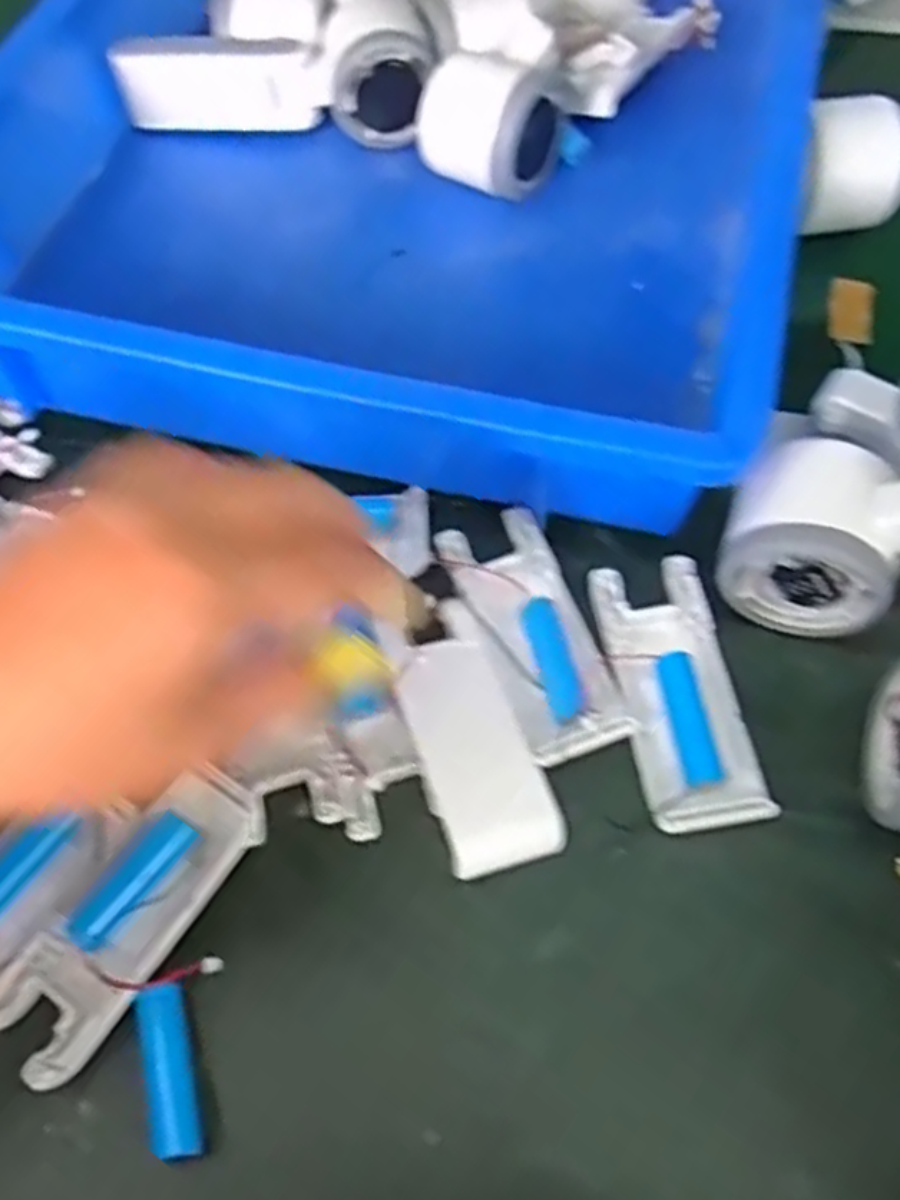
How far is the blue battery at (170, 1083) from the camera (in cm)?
30.0
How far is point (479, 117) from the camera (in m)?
0.450
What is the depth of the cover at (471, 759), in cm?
34.0
